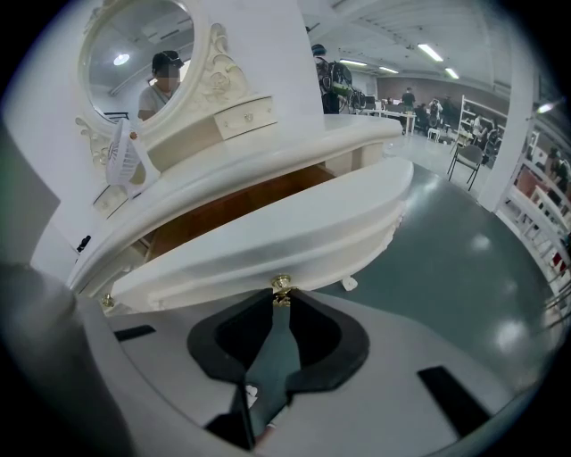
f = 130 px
Guess how far the small gold knob at 282,284 is from the lens.
117 mm
